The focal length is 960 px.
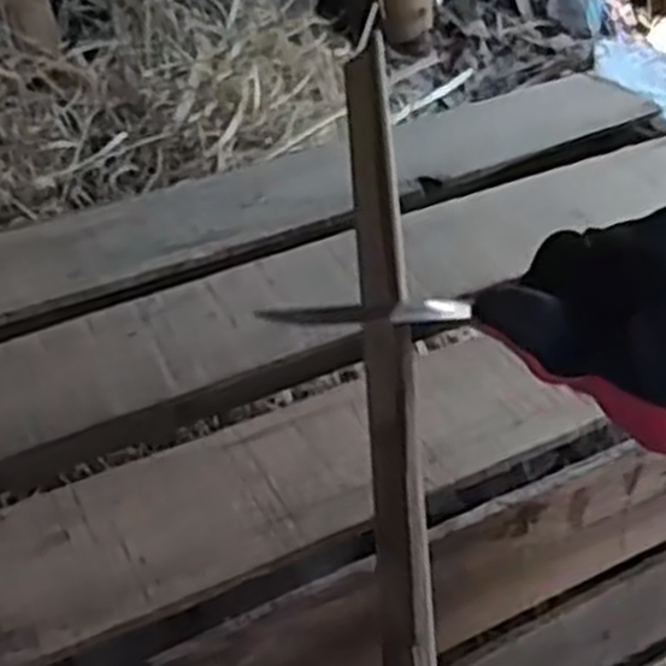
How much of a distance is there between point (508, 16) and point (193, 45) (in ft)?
1.855

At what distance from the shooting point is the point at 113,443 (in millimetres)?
906

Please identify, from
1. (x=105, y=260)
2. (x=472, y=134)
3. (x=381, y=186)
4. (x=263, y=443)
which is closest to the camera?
(x=381, y=186)

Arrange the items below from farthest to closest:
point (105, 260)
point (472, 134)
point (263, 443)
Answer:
point (472, 134) > point (105, 260) > point (263, 443)

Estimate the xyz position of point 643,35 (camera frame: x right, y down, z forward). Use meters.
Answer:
(0.495, -0.470, 1.508)

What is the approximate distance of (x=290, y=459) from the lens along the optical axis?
0.468 meters

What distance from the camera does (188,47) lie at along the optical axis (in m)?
1.231

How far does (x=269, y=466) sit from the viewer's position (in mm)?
465

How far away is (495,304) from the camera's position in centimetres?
33.1

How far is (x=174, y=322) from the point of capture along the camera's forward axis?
0.557m

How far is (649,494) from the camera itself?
19.16 inches

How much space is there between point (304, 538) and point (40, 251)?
0.274 m

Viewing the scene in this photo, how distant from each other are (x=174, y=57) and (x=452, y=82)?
423mm

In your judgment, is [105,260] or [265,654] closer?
[265,654]

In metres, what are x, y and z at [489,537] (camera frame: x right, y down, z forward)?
(0.074, 0.097, 0.442)

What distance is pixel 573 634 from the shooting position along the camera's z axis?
55.1 cm

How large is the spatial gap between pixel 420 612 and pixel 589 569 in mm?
249

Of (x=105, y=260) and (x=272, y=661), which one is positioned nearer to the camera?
(x=272, y=661)

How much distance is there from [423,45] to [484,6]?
0.567ft

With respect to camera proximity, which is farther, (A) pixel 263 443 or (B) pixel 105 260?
(B) pixel 105 260

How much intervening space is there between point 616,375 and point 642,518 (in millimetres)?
209

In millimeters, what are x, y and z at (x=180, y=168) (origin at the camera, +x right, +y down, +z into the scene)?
(-161, -176, 1081)

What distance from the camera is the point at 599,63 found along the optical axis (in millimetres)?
1322
